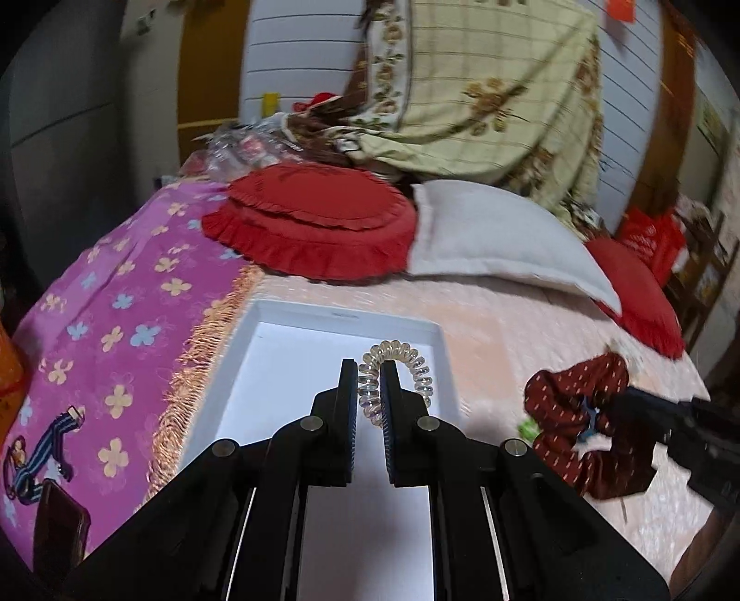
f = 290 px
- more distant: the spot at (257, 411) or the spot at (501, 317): The spot at (501, 317)
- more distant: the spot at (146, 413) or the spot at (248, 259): The spot at (248, 259)
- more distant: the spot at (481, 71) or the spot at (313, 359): The spot at (481, 71)
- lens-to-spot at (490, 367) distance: 31.0 centimeters
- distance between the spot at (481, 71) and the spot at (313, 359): 95.9 centimeters
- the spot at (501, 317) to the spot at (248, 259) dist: 39.0 centimeters
